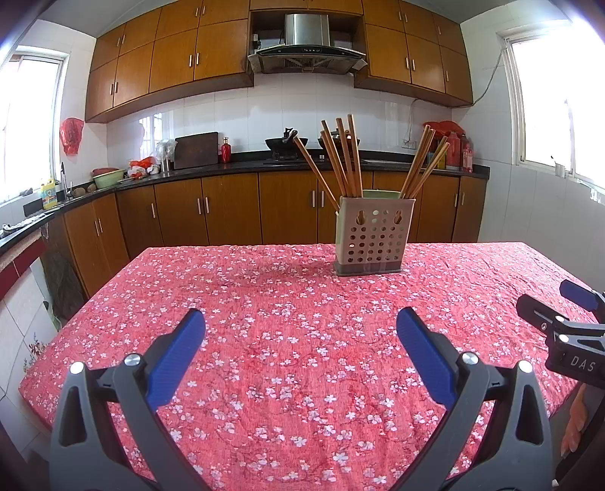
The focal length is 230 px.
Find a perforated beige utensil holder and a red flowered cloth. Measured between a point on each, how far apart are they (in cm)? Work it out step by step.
Perforated beige utensil holder: pixel (373, 224), depth ≈ 38.0 cm
Red flowered cloth: pixel (301, 389), depth ≈ 20.4 cm
Offset in the image plane ≈ 21.9 cm
Depth offset = 38.0 - 20.4 = 17.6 cm
Straight-line distance = √(offset in the image plane² + depth offset²) = √(21.9² + 17.6²) = 28.1 cm
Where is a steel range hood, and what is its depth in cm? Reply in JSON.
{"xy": [307, 50], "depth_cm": 120.6}
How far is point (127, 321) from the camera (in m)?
0.272
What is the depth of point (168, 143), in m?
1.673
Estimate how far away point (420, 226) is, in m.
1.668
